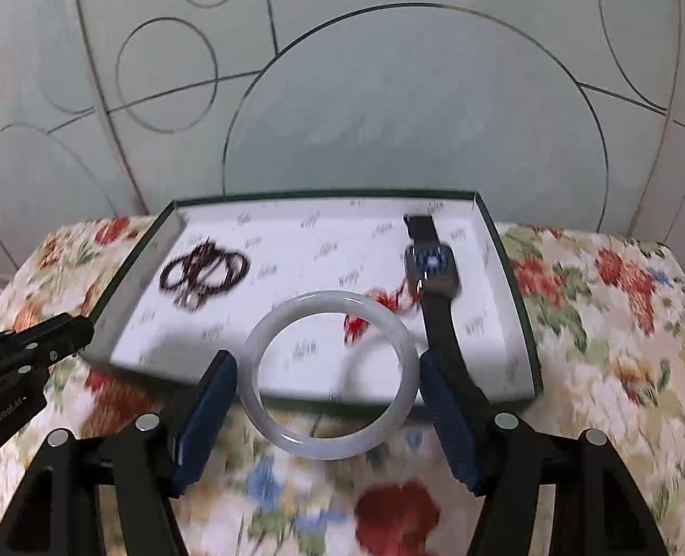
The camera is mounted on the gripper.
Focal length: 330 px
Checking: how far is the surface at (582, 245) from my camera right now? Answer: Looks like 11.2 inches.
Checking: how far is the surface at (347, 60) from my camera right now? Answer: Looks like 10.4 inches.
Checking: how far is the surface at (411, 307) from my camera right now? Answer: Looks like 9.7 inches.
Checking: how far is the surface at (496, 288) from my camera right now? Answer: Looks like 9.6 inches.
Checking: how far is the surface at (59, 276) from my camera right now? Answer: Looks like 12.2 inches.
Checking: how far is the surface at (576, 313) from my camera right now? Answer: Looks like 8.9 inches.
